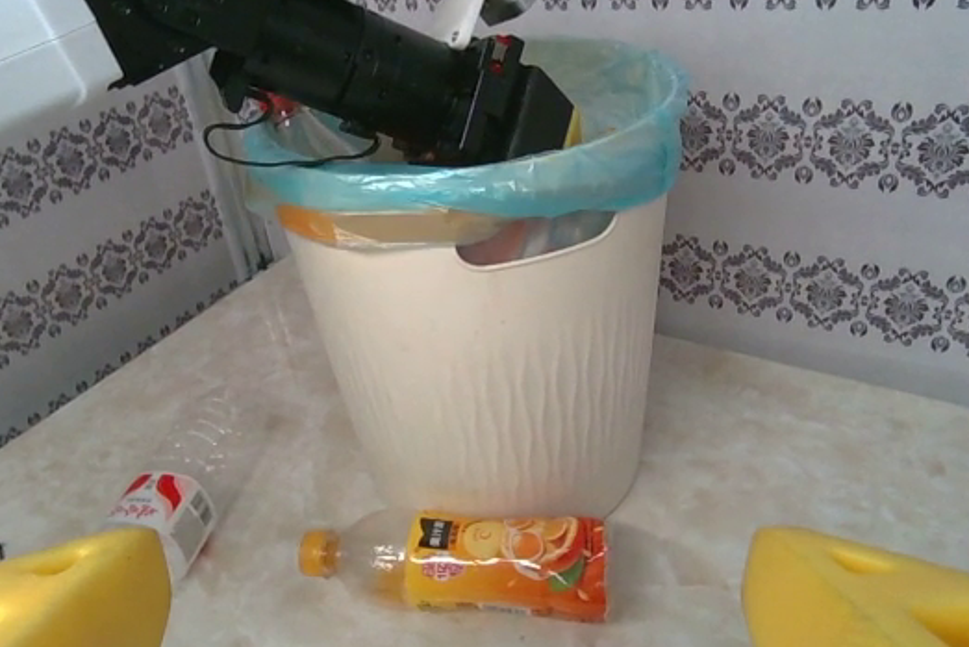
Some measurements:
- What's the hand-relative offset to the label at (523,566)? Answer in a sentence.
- From the current fingertip position, the label at (523,566) is reached by moving 1.7 in to the right, 10.7 in down and 10.0 in forward.
